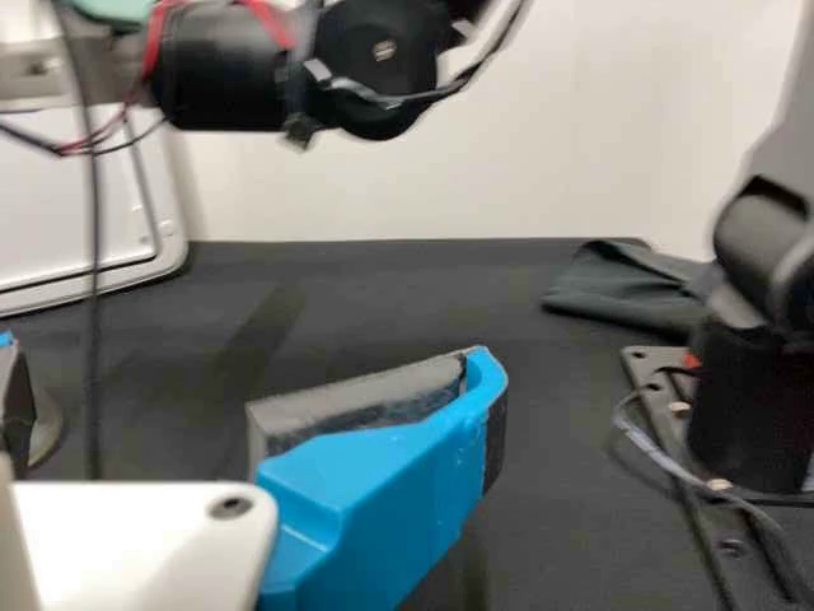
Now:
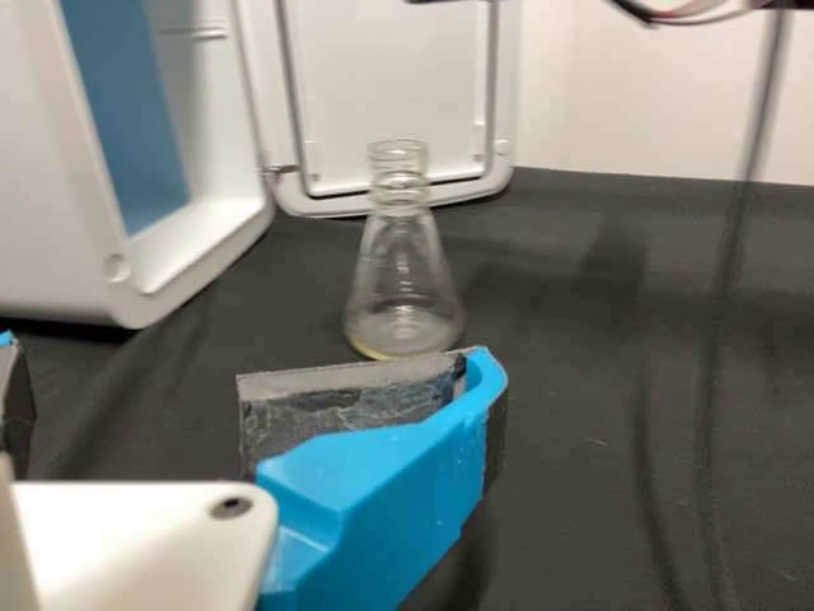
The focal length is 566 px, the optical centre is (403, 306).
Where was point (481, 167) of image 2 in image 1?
[150, 248]
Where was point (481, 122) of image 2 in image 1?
[139, 207]
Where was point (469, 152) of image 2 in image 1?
[134, 235]
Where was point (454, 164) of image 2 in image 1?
[120, 249]
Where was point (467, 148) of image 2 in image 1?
[131, 232]
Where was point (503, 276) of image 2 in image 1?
[142, 365]
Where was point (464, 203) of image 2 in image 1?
[141, 285]
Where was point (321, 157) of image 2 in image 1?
out of view
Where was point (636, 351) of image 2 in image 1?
[237, 425]
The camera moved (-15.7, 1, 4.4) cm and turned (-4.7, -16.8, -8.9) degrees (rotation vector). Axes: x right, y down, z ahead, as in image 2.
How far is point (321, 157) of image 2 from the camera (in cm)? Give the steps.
Same point in image 1: out of view, so can't triangulate
Estimated depth ≈ 60.0 cm
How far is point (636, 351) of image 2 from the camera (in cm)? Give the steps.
Same point in image 1: (237, 425)
Lens distortion: small
With the camera's turn undone = (237, 425) rotated by (4.7, 16.8, 8.9) degrees = (396, 360)
Disparity in x = 396 - 636 = -240 px
Pixels from centre = 396 - 403 = -7 px
Depth = (focal length * move right - pixels from centre * move ahead) / disparity = (566 * (-15.7) - (-7) * 4.4) / (-240) = (-8886.2 - (-30.8)) / (-240) = -8855.4 / (-240) = 36.9 cm
